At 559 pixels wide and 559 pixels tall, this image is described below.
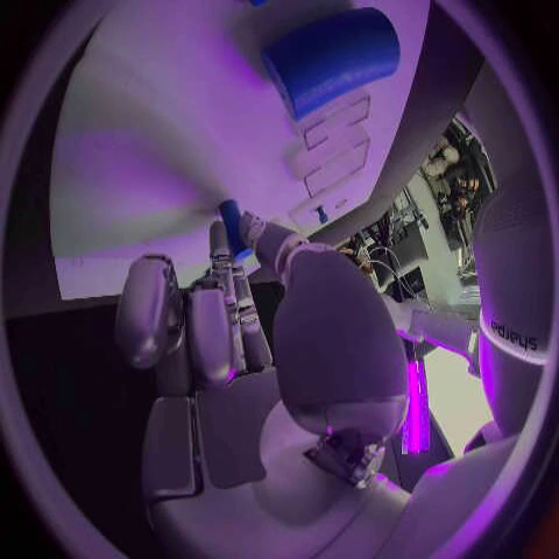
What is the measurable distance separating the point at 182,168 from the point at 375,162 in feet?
0.765

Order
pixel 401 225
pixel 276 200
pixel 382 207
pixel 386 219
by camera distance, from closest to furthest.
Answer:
pixel 276 200
pixel 382 207
pixel 386 219
pixel 401 225

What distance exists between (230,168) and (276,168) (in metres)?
0.043

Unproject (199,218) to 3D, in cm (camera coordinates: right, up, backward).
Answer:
(-7.2, 4.6, -13.4)

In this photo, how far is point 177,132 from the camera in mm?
61

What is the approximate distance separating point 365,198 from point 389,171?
0.242 feet

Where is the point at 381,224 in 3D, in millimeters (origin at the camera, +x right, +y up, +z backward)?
(537, 223, -670)

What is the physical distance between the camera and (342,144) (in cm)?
10.6

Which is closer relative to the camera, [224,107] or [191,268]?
[224,107]

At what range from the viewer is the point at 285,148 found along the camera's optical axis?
0.109 metres

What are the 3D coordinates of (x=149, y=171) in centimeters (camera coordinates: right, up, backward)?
(-7.6, 5.2, -6.8)

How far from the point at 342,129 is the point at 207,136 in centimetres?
9.7

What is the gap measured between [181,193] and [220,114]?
56 millimetres

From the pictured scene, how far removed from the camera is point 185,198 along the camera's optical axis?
0.104m

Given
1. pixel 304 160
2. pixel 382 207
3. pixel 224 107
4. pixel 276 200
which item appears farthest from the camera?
pixel 382 207

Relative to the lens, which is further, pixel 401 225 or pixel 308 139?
pixel 401 225

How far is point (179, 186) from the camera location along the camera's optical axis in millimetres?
92

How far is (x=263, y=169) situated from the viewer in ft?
0.393

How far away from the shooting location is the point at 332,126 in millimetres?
89

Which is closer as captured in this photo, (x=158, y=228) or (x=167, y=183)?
(x=167, y=183)

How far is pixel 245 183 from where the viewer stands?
0.124m

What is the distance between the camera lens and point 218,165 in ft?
0.315

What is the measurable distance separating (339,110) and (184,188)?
0.388 feet
